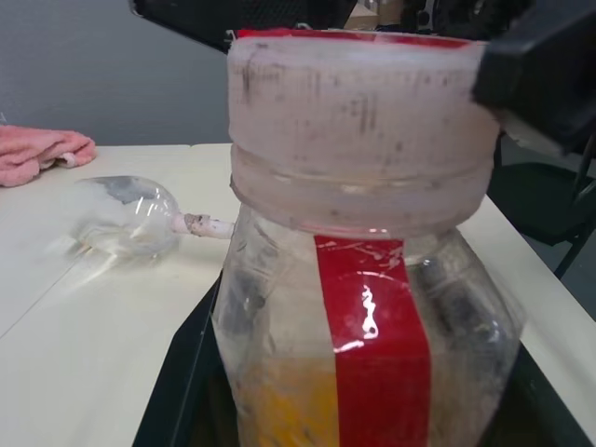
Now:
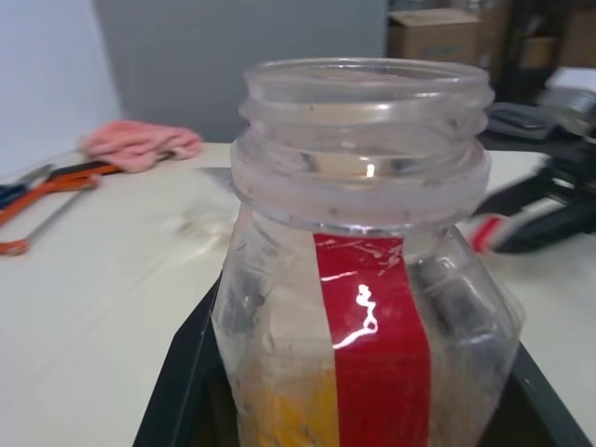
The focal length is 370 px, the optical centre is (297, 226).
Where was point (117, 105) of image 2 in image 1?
out of view
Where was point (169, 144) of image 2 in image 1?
[54, 151]
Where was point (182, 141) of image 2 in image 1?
[70, 146]
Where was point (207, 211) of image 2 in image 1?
[103, 226]
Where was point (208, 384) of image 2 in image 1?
on the gripper
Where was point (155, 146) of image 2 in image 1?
[38, 154]
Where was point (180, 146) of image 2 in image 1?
[68, 152]
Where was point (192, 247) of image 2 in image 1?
[86, 269]
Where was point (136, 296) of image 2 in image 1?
[17, 335]
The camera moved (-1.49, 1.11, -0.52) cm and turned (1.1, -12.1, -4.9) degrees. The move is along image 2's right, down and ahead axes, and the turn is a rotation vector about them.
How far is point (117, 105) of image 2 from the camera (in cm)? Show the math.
In image 1: out of view, so can't triangulate
Estimated depth ≈ 84.1 cm
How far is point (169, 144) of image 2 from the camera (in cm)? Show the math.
In image 1: (54, 151)
Lens distortion: small
Corrected for the turn = (54, 151) rotated by (-1.1, 12.1, 4.9) degrees = (160, 150)
Disparity in x = 160 - 169 = -9 px, too small to triangulate
Estimated depth ≈ 61.5 cm
